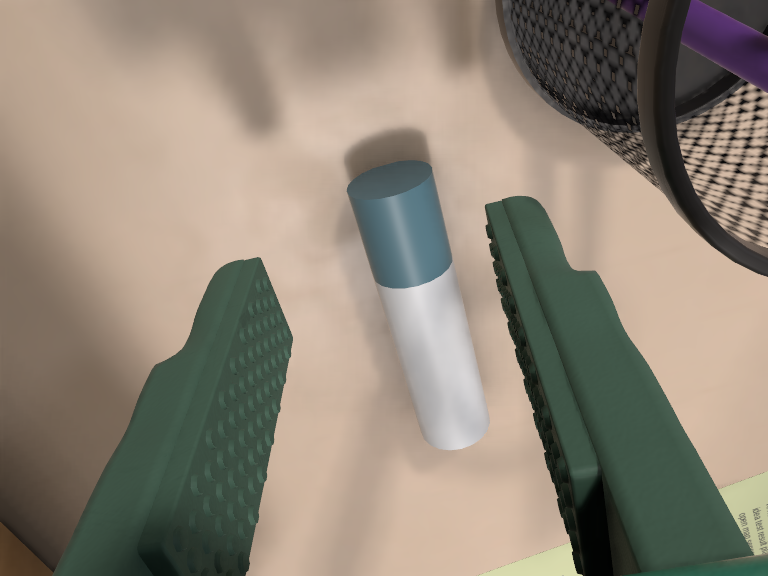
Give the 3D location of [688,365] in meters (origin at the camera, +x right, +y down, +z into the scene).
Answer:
(0.114, 0.029, 0.244)

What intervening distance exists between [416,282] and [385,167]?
0.036m

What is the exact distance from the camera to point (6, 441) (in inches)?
9.26

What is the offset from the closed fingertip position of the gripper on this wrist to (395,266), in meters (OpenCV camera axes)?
(0.003, 0.002, 0.040)

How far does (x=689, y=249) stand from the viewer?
219 millimetres

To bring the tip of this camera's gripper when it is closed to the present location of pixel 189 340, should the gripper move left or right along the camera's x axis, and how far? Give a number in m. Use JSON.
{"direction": "left", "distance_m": 0.033}

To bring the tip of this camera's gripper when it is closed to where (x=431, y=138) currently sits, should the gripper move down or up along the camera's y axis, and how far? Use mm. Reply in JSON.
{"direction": "up", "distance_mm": 36}

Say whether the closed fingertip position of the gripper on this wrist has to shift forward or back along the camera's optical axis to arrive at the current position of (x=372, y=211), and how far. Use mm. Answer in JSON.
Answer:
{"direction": "forward", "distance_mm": 32}

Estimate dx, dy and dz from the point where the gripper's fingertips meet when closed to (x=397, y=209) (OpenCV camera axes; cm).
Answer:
(0.4, -1.3, 3.0)

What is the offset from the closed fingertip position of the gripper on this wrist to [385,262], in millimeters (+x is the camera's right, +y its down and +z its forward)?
(1, 1, 40)

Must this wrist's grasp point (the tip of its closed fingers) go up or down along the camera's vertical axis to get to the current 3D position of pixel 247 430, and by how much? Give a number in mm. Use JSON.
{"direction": "down", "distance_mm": 32}

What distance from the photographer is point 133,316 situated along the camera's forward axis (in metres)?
0.214

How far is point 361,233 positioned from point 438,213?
23mm

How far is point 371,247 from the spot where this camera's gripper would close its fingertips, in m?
0.041

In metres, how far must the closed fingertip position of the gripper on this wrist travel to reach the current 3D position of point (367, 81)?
0.061

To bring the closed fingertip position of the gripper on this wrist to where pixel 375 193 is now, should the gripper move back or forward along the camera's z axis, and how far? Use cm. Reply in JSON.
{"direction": "forward", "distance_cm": 3.2}

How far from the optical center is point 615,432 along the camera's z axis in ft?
0.233

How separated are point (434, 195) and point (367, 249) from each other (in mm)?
25

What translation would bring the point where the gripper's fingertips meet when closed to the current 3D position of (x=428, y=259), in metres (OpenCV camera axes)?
(0.013, 0.000, 0.040)

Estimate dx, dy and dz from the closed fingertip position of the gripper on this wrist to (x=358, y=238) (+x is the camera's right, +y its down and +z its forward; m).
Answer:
(-0.008, -0.007, 0.060)
